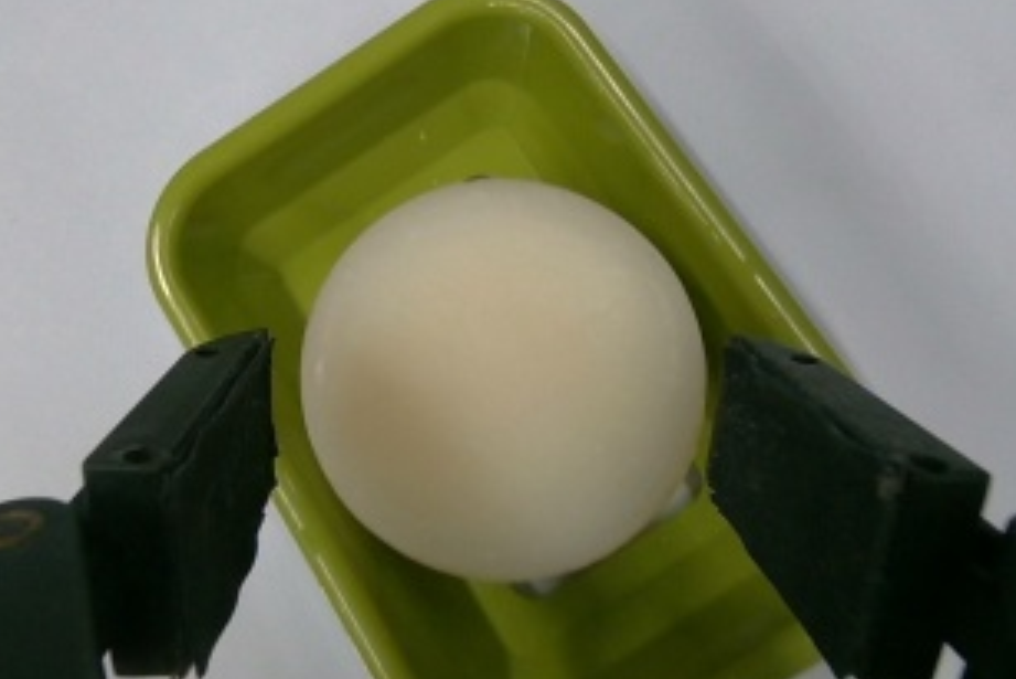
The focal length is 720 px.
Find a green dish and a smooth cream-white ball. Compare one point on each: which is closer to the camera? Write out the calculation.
Green dish: pixel (484, 91), depth ≈ 14.7 cm
Smooth cream-white ball: pixel (504, 362), depth ≈ 10.7 cm
Compare the depths: 10.7 < 14.7
Closer to the camera: smooth cream-white ball
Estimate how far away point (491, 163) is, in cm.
15.3
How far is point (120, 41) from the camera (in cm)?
18.0
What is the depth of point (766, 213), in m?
0.154
